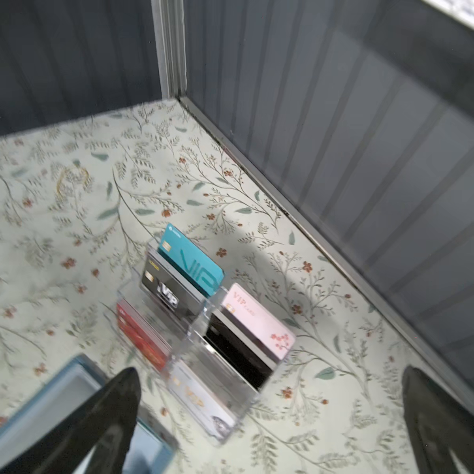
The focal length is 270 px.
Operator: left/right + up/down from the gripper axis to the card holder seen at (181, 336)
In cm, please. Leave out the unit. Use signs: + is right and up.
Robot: [-10.4, -15.4]
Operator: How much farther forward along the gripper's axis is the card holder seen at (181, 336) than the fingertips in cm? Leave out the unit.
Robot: 16.5
